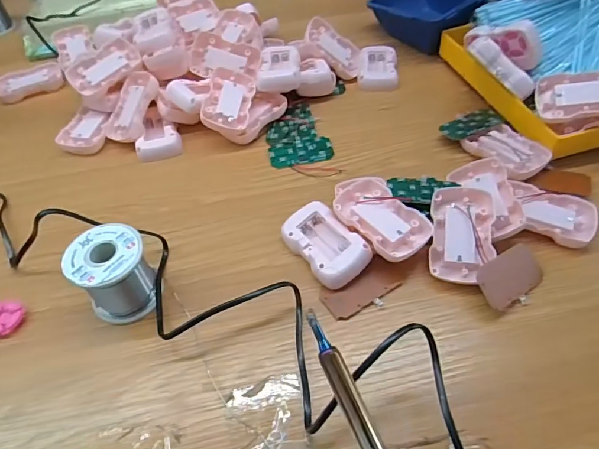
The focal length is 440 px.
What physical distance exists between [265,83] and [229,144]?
0.085 metres

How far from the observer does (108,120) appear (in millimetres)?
540

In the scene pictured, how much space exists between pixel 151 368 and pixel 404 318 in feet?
0.704

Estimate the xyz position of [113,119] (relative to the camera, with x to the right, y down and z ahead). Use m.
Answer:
(-0.230, -0.131, 0.539)

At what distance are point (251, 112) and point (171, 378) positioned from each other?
1.051ft

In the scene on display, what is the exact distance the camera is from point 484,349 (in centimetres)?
34.7

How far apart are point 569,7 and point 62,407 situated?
0.667 meters

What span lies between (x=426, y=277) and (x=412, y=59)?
36.6 cm

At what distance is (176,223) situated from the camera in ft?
1.473

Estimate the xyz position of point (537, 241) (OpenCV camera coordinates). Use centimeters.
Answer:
(22.4, 1.6, 41.1)

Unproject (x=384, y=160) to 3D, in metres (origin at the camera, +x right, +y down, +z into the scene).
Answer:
(0.095, -0.071, 0.485)

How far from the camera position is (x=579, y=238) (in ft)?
1.307

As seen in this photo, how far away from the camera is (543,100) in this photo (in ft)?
1.536

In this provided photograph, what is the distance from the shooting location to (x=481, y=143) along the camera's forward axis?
0.483 meters

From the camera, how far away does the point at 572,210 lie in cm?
41.9

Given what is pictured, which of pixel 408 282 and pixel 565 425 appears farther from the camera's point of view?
pixel 408 282

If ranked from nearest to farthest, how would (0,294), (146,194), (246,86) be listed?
(0,294) < (146,194) < (246,86)

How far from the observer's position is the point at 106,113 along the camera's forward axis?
21.36 inches

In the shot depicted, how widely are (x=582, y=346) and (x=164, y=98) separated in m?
0.499

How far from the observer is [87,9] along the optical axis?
735mm

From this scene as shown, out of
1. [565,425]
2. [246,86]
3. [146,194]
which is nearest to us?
[565,425]

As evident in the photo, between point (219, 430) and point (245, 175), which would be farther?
point (245, 175)

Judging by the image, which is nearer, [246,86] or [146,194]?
[146,194]
